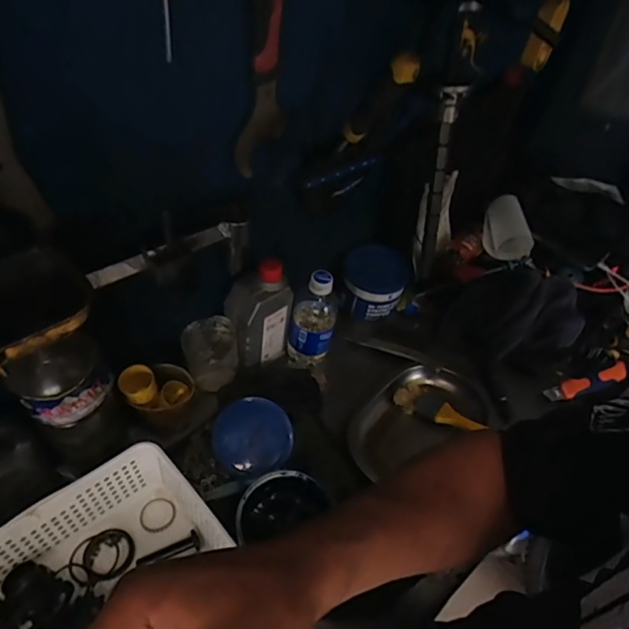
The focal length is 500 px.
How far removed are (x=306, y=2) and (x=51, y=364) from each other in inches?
18.64

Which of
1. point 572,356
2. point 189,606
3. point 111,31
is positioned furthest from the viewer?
point 572,356

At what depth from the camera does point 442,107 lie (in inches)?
24.92

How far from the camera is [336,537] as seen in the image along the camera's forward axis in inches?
10.34

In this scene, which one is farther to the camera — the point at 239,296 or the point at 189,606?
the point at 239,296

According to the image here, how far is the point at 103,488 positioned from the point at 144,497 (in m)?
0.055

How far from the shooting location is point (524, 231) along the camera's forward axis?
802mm

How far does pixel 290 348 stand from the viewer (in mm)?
755

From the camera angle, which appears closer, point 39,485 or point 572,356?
point 39,485

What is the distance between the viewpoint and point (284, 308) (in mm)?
662

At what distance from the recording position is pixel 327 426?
2.294 ft

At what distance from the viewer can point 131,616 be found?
0.673 ft

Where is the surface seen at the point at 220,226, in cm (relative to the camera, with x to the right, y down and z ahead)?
(-10.4, -9.7, 55.4)

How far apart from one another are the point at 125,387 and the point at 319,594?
0.412m

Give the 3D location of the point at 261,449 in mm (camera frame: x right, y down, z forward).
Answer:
(-65, 166, 617)

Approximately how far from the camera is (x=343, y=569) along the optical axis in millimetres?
255

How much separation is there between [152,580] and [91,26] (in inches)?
15.37

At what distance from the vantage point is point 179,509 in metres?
0.561

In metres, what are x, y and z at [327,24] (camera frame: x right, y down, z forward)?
(0.015, -0.327, 0.566)

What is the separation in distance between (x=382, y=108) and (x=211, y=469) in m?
0.494

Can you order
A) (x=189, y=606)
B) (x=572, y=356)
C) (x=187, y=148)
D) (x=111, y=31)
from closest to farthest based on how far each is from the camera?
(x=189, y=606), (x=111, y=31), (x=187, y=148), (x=572, y=356)

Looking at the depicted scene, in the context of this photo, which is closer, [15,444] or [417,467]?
[417,467]

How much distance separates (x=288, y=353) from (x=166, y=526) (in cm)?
29.6
